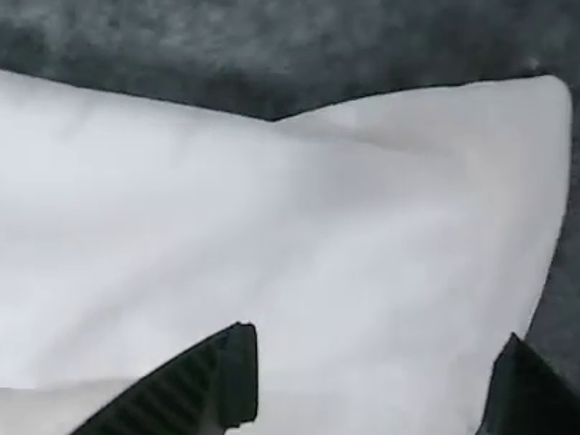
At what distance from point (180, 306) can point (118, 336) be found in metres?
0.022

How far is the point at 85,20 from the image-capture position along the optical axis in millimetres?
157

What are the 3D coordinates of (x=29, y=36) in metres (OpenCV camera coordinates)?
(-0.063, -0.043, 0.159)

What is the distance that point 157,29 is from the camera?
157 millimetres

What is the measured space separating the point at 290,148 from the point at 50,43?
0.063 meters

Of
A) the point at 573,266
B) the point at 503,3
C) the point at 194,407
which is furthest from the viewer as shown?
the point at 573,266

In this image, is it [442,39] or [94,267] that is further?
[94,267]

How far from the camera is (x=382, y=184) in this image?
16.4 centimetres

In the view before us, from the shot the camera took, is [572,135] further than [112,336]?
No

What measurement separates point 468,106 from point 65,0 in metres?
0.100

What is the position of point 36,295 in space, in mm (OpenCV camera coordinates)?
(-72, 22, 185)

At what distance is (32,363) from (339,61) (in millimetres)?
126

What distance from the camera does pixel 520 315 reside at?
17.8 centimetres

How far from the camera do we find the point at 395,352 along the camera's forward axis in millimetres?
185

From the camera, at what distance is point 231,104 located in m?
0.164

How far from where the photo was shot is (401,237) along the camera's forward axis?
0.169m

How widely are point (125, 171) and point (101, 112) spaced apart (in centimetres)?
1.6

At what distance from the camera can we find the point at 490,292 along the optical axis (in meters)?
0.175

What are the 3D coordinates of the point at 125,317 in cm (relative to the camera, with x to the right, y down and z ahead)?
(-4.7, 2.9, 18.7)

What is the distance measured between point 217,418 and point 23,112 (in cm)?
9.8

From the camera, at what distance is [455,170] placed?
0.161m

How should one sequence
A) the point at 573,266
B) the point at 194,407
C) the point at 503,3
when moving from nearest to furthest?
the point at 194,407
the point at 503,3
the point at 573,266
